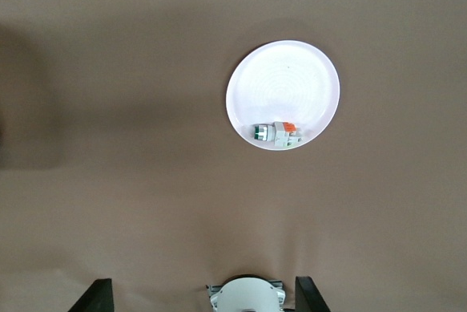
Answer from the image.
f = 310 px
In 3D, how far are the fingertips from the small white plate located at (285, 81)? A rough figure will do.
Close to 0.41 m.

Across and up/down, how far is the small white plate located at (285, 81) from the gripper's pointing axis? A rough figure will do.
It's 0.11 m right and 0.16 m up in the gripper's frame.

